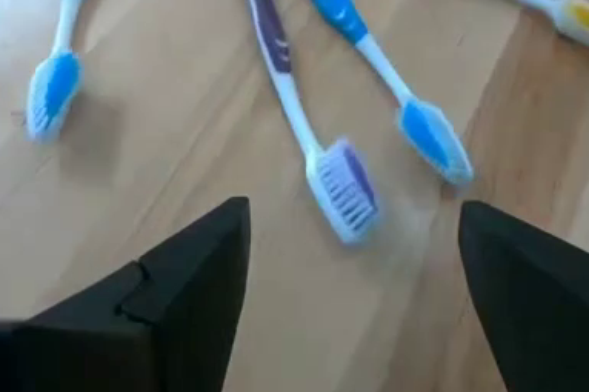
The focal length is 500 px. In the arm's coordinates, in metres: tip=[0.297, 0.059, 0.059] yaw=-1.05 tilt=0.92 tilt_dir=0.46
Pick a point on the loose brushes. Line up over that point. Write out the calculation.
Loose brushes: pixel (351, 214)
Where the gripper would land: (330, 293)
Error right in the picture ≈ 0.005 m
Error up in the picture ≈ 0.021 m
Picture right, in the arm's axes = (cos(yaw), sin(yaw)) = (cos(-1.05), sin(-1.05)) = (0.498, -0.867)
Picture up, in the arm's axes = (-sin(yaw), cos(yaw)) = (0.867, 0.498)
Move = error right × picture right + error up × picture up = 0.005 × (0.498, -0.867) + 0.021 × (0.867, 0.498) = (0.021, 0.006) m
New position = tip + move = (0.297, 0.059) + (0.021, 0.006) = (0.318, 0.065) m
Distance to move = √(0.021² + 0.006²) = 0.022 m
Lined up before the move (within 0.02 m)? 0.022 ≥ 0.02, so no
